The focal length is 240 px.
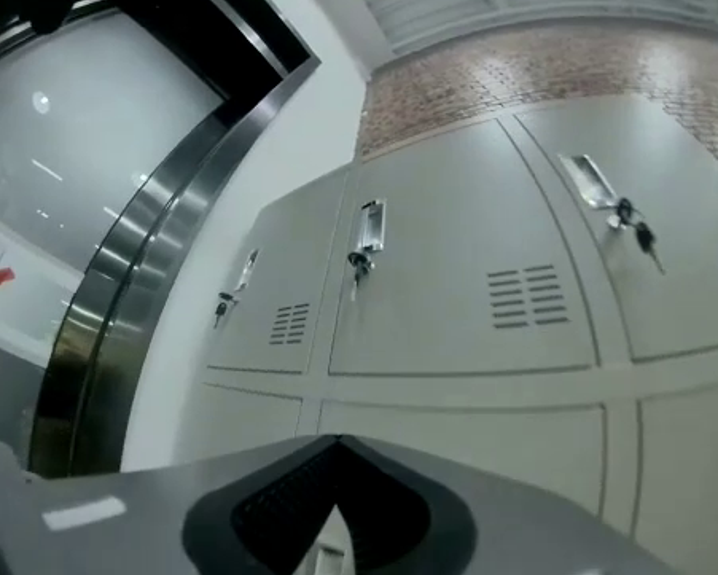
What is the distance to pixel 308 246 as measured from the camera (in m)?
0.402

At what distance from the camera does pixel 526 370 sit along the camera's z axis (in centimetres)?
16.2

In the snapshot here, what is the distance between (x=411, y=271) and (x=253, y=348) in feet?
0.836

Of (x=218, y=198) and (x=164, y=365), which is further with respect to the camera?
(x=218, y=198)

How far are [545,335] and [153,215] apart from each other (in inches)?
33.63

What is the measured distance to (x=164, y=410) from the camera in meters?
0.329

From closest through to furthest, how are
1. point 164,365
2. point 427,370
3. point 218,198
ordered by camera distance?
point 427,370 → point 164,365 → point 218,198

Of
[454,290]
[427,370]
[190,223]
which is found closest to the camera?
[427,370]

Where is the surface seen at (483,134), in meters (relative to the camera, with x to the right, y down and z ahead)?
(0.196, -0.245, 0.336)

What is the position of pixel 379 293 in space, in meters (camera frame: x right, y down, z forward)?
(0.024, 0.007, 0.274)

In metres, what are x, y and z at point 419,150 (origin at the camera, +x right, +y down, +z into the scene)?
(0.106, -0.239, 0.394)

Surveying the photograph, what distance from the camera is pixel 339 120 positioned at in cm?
136.2

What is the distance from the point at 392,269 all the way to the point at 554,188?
21.2 centimetres

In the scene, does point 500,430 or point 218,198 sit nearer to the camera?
point 500,430

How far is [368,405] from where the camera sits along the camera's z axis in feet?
0.692

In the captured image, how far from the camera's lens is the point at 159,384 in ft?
1.108

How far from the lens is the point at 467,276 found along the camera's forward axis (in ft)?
0.760

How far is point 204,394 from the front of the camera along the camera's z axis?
34.8 centimetres

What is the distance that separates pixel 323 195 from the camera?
471 mm

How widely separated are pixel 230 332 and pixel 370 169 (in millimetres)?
396

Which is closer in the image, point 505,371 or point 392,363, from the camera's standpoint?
point 505,371

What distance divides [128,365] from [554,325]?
0.573 m

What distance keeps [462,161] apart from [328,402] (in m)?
0.366
